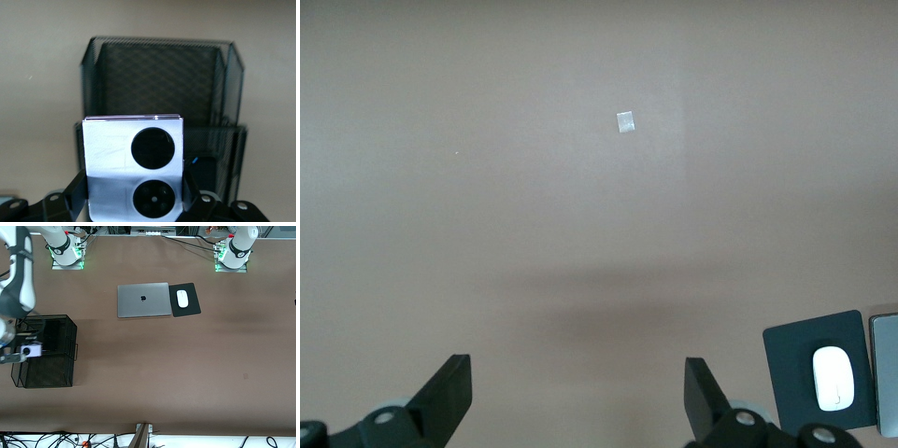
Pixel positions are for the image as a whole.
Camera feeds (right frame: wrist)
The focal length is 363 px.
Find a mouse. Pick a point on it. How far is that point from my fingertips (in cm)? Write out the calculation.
Where the fingertips would meet: at (579, 364), depth ≈ 16.4 cm
Mouse: at (833, 377), depth ≈ 58.2 cm
Forward = object depth - fingertip depth = 58.2 - 16.4 = 41.8 cm
Right of the fingertips ≈ 38.5 cm
Down from the fingertips ≈ 18.0 cm
Straight-line distance = √(forward² + right² + down²) = √(41.8² + 38.5² + 18.0²) = 59.6 cm
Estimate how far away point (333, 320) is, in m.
0.630
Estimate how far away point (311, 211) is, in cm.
61.0
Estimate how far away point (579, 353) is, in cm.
61.8
